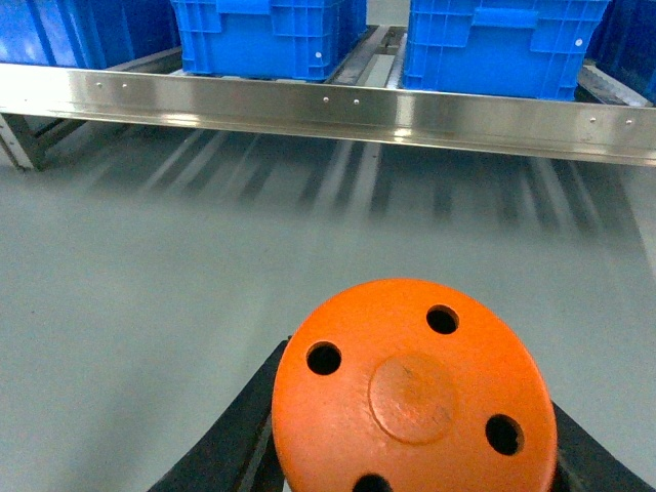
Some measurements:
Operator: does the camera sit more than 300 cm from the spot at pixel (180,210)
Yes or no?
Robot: No.
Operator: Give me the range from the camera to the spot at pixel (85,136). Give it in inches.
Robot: 55.2 in.
